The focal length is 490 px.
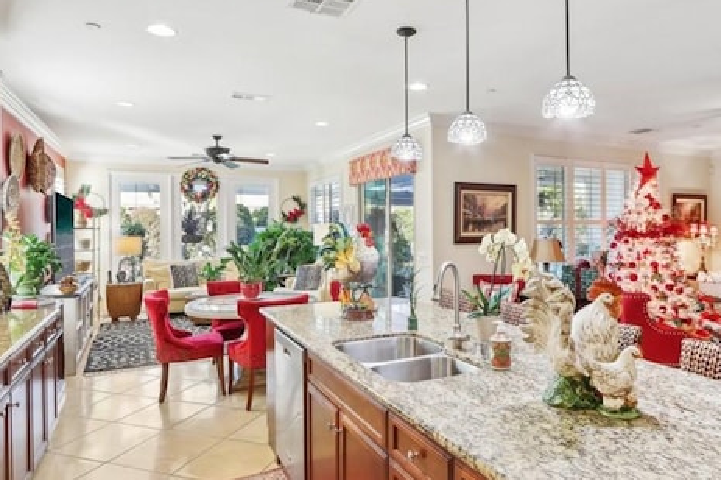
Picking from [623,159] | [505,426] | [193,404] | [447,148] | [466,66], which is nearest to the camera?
[505,426]

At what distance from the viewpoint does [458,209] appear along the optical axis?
5621mm

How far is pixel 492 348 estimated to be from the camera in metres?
1.85

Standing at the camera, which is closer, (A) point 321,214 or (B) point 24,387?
(B) point 24,387

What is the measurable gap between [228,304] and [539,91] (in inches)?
141

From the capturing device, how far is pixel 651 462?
110 cm

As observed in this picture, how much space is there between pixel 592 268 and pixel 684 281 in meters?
1.89

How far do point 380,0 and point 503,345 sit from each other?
1.93m

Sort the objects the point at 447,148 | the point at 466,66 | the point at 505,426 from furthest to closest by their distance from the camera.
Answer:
the point at 447,148 → the point at 466,66 → the point at 505,426

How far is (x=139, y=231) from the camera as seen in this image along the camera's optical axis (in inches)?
351

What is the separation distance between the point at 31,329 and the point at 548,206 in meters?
5.51

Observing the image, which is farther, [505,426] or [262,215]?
[262,215]

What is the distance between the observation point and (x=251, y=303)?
3.88m

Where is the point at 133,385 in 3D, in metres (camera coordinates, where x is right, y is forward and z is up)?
(-2.07, 4.78, -1.34)

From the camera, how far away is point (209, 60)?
12.2ft

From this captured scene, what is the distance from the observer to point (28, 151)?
18.3 ft

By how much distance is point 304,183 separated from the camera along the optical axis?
33.3 feet

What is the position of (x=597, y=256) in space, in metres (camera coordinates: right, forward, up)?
(3.17, 6.29, -0.21)

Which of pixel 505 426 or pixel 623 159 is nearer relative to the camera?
pixel 505 426

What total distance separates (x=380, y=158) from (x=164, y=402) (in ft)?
12.4

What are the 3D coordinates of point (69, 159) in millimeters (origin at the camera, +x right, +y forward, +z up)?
(-4702, 8569, 1315)

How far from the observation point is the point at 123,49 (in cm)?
352

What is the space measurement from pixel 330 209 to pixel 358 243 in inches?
235
